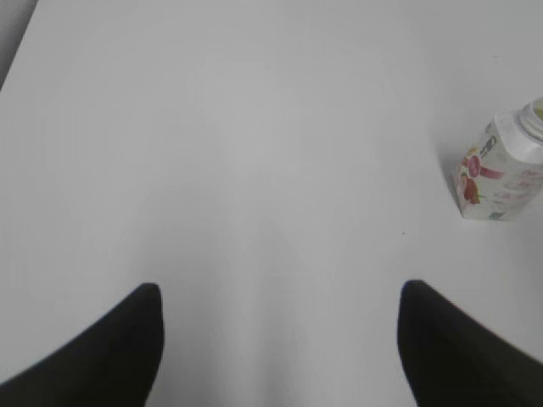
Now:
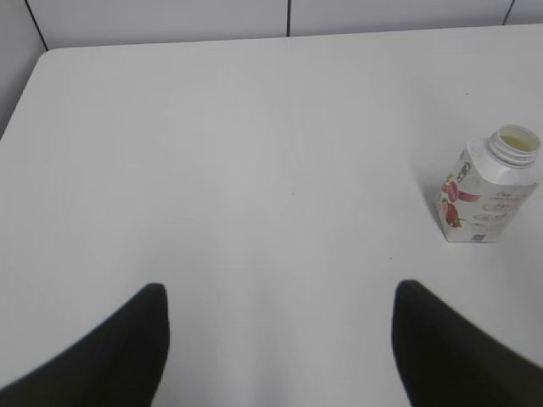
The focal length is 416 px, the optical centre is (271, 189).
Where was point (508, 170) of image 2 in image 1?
[538, 147]
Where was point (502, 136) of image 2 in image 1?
[535, 109]
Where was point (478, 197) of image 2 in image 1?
[501, 174]
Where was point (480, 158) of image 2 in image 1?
[508, 132]
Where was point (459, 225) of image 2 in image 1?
[477, 201]
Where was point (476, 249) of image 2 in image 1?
[492, 228]
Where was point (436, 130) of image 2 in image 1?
[461, 96]
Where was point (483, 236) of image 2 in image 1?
[501, 215]
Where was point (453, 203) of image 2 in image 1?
[473, 178]
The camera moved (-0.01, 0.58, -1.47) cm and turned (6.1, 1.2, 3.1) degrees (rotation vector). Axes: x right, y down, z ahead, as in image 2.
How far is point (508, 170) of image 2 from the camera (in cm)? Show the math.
Same point in image 1: (538, 147)
Lens distortion: small
Without the rotation = (538, 147) rotated by (-6.1, -1.2, -3.1) degrees = (523, 178)
Parallax in x = 523 - 508 = 15 px
Pixels from centre = 523 - 271 = 252 px
Depth = (focal length · move right - pixels from centre · move ahead) / parallax = (416 · (-0.01) - 252 · (-1.47)) / 15 = (-4.16 - (-370.44)) / 15 = 366.28 / 15 = 24.4 cm
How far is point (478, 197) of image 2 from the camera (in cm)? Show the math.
Same point in image 1: (501, 174)
Lens distortion: small
Without the rotation = (501, 174) rotated by (-6.1, -1.2, -3.1) degrees = (490, 206)
Parallax in x = 490 - 478 = 12 px
Pixels from centre = 490 - 271 = 219 px
Depth = (focal length · move right - pixels from centre · move ahead) / parallax = (416 · (-0.01) - 219 · (-1.47)) / 12 = (-4.16 - (-321.93)) / 12 = 317.77 / 12 = 26.5 cm
